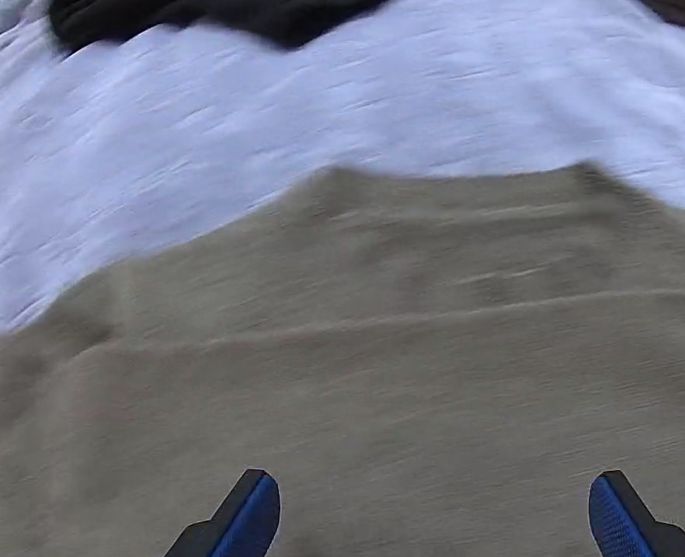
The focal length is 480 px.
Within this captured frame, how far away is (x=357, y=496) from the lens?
14.5 centimetres

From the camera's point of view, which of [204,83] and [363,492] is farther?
[204,83]

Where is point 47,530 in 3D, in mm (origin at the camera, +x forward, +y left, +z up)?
(144, 122, -90)

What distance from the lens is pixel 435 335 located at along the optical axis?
0.176 metres

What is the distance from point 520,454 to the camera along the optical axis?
5.75 inches

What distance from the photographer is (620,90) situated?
0.909ft

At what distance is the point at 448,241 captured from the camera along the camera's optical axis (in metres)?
0.202

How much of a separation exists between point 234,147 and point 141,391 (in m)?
0.149

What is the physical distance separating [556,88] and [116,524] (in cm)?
33.3

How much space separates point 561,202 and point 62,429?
9.64 inches

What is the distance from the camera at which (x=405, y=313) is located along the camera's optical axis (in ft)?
0.602

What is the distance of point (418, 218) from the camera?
20.8cm

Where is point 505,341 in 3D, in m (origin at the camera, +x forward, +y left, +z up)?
(0.172, -0.061, -0.023)

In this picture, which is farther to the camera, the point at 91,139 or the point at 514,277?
the point at 91,139

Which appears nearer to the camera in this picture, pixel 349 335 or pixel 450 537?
pixel 450 537

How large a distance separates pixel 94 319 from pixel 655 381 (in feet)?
0.790

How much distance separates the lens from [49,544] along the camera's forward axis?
0.141 metres
